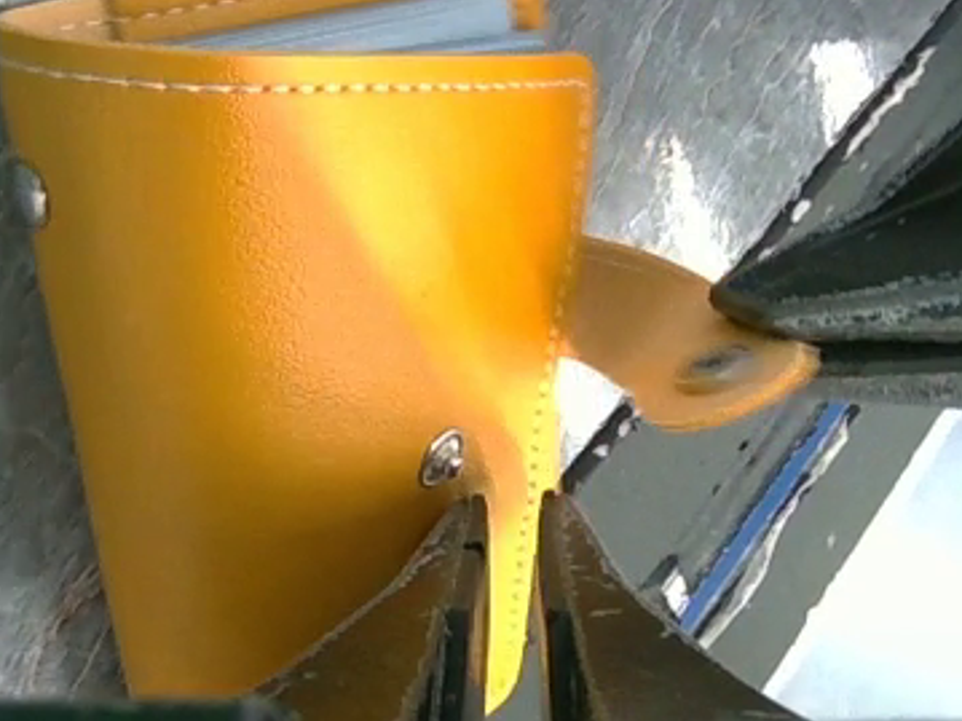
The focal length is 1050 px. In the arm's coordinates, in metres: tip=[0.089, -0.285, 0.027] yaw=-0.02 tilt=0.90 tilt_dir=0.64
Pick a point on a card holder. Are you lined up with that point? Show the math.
Card holder: at (312, 261)
Going straight down, the gripper lands at: (404, 475)
Offset right in the picture ≈ -0.033 m
Offset up in the picture ≈ 0.044 m
Picture right, in the arm's axes = (cos(yaw), sin(yaw)) = (cos(-0.02), sin(-0.02)) = (1.000, -0.020)
Picture up, in the arm's axes = (-sin(yaw), cos(yaw)) = (0.020, 1.000)
Move = offset right × picture right + offset up × picture up = -0.033 × (1.000, -0.020) + 0.044 × (0.020, 1.000) = (-0.032, 0.045) m
Goal = tip + move = (0.089, -0.285) + (-0.032, 0.045) = (0.057, -0.240) m
Distance to move = √((-0.032)² + 0.045²) = 0.055 m
Lined up (within 0.02 m)? 0.055 ≥ 0.02, so no
